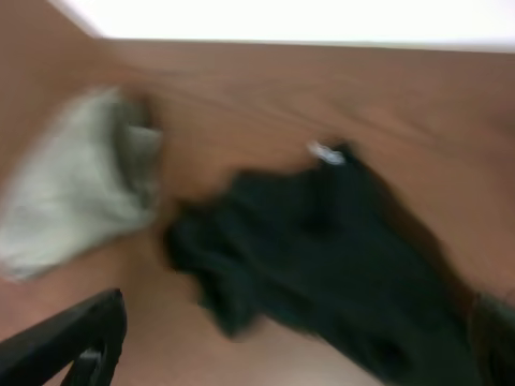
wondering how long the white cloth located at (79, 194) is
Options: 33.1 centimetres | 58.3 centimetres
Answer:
33.1 centimetres
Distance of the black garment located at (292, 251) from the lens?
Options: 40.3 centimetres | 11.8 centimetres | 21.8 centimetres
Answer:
40.3 centimetres
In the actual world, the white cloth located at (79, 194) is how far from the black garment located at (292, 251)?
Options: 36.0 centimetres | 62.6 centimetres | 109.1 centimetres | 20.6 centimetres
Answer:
36.0 centimetres
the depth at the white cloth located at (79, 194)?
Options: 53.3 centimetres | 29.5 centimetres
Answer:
53.3 centimetres
